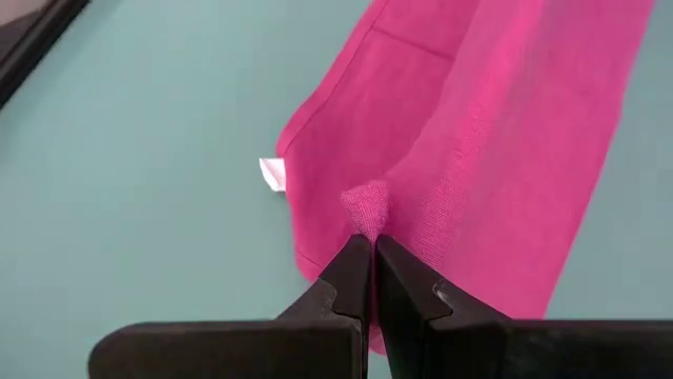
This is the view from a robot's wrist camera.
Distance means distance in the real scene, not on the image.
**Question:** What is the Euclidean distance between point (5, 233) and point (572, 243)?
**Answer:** 0.448 meters

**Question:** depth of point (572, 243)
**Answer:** 0.261 meters

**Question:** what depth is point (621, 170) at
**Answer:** 0.281 meters

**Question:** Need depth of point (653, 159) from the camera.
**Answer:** 0.284 meters

